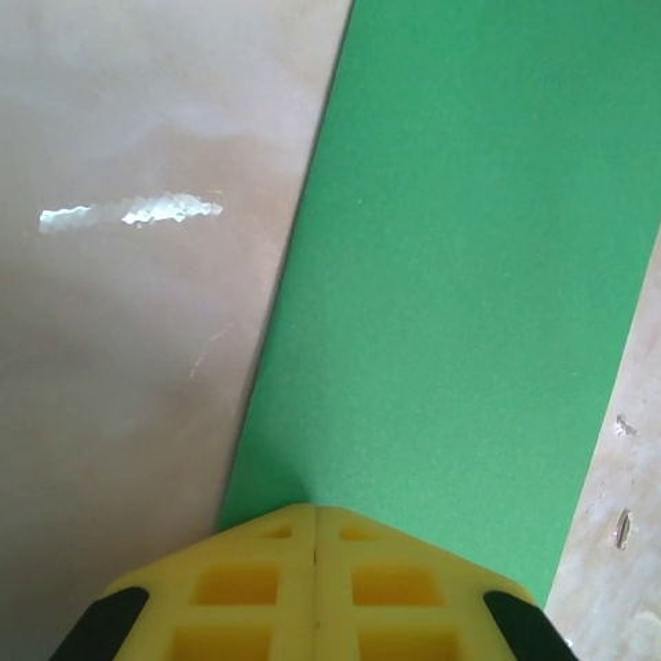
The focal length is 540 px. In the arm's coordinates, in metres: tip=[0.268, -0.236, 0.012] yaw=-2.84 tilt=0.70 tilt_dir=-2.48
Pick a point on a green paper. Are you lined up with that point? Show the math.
Green paper: at (495, 164)
Going straight down, the gripper lands at: (308, 528)
Error right in the picture ≈ 0.044 m
Error up in the picture ≈ 0.064 m
Picture right, in the arm's axes = (cos(yaw), sin(yaw)) = (cos(-2.84), sin(-2.84)) = (-0.955, -0.297)
Picture up, in the arm's axes = (-sin(yaw), cos(yaw)) = (0.297, -0.955)
Move = error right · picture right + error up · picture up = 0.044 · (-0.955, -0.297) + 0.064 · (0.297, -0.955) = (-0.023, -0.074) m
Target = tip + move = (0.268, -0.236) + (-0.023, -0.074) = (0.245, -0.310) m
Distance to move = √((-0.023)² + (-0.074)²) = 0.077 m
Lined up (within 0.02 m)? 0.077 ≥ 0.02, so no
